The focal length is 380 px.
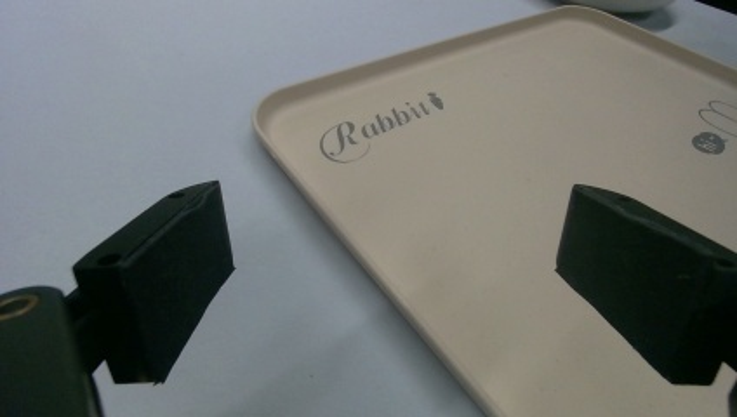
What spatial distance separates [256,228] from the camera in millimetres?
179

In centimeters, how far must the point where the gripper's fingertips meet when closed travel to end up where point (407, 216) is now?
8.2

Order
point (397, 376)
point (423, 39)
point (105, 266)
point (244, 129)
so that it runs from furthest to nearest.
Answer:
point (423, 39)
point (244, 129)
point (397, 376)
point (105, 266)

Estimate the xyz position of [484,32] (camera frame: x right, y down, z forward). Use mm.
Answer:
(99, -153, 324)

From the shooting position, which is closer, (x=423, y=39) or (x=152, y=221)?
(x=152, y=221)

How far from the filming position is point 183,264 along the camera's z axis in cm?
7.7

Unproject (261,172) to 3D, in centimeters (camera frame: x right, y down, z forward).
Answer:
(-5.8, -1.9, 20.3)

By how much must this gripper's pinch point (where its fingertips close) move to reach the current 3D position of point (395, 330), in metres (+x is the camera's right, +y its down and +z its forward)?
(0.001, 0.048, 0.042)

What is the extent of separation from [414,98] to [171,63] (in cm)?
17.2

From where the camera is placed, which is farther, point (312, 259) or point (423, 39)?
point (423, 39)

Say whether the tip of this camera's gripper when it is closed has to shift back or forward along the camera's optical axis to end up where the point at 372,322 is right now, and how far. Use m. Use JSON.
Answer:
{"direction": "forward", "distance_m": 0.043}

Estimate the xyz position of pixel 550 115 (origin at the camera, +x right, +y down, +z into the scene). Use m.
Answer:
(0.128, -0.066, 0.265)

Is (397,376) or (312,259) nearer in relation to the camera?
(397,376)

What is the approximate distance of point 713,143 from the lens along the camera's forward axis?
26.3 cm

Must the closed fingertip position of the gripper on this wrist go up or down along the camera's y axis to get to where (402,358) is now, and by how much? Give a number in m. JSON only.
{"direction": "down", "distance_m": 0.056}

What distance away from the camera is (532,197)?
0.211 meters

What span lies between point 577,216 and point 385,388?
0.092 meters

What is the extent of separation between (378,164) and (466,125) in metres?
0.073

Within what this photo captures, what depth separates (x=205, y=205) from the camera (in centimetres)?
8.5

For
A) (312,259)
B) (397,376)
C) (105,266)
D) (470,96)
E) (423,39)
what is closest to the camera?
(105,266)

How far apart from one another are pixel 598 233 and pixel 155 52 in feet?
0.983

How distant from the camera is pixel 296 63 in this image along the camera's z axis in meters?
0.281

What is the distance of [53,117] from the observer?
0.213 m

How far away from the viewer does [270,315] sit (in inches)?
5.99

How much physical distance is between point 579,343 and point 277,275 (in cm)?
13.2

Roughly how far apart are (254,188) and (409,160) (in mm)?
88

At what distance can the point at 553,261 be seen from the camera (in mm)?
183
